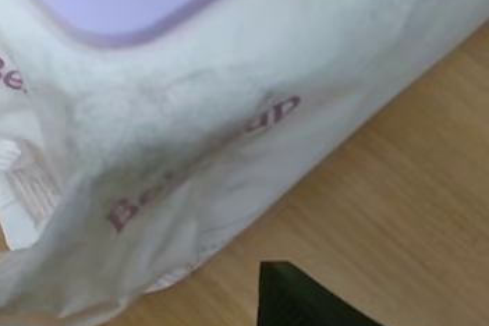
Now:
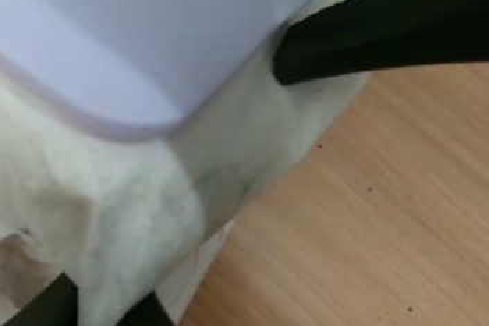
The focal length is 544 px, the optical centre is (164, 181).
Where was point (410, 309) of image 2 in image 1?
out of view
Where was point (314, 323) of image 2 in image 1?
[413, 191]
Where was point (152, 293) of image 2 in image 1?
on the gripper
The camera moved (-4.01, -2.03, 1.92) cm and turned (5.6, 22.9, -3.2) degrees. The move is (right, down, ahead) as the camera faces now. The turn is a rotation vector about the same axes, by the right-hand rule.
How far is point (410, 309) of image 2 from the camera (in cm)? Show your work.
Match in image 1: out of view, so can't triangulate
Depth ≈ 17.8 cm
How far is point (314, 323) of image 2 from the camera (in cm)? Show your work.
Match in image 1: (413, 191)
Lens distortion: small
Corrected for the turn = (413, 191) rotated by (-5.6, -22.9, 3.2) degrees = (179, 249)
Disparity in x = 179 − 314 = -135 px
Pixels from centre = 179 − 164 = 15 px
Depth = (focal length × move right − pixels from centre × move ahead) / disparity = (544 × (-4.01) − 15 × 1.92) / (-135) = (-2181.44 − 28.8) / (-135) = -2210.24 / (-135) = 16.4 cm
